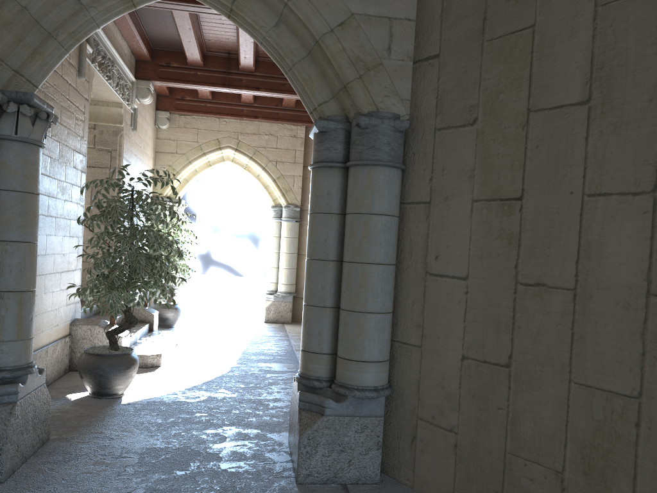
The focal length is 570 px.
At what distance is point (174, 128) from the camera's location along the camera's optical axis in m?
8.14

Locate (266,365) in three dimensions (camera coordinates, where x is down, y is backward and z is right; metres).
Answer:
(0.87, -5.34, -0.58)

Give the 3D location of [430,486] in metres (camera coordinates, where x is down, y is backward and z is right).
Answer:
(0.98, -2.60, 0.47)

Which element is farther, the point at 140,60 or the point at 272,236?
the point at 272,236

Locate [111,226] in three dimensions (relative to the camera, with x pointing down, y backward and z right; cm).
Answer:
(-31, -385, -147)

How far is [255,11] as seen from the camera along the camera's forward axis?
2.73 m

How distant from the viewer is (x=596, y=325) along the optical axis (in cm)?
200

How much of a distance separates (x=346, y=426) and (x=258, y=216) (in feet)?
25.7

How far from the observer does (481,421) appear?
2389 millimetres

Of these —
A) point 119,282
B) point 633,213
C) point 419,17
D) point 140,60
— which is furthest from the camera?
point 140,60

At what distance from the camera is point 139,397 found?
4.00 meters

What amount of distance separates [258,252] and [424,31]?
25.4 feet

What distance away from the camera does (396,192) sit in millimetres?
2706

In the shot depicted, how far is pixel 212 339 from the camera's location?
6609 millimetres

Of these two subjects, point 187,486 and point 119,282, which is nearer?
point 187,486

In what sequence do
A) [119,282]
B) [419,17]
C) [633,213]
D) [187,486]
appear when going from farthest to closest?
[119,282] → [419,17] → [187,486] → [633,213]

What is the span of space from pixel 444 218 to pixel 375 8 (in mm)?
1033

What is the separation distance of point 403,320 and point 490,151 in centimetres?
90

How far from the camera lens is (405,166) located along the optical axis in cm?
274

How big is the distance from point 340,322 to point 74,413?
1909 mm

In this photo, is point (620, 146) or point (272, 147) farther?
point (272, 147)

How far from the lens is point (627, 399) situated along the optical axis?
1908 mm

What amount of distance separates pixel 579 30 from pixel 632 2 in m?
0.19
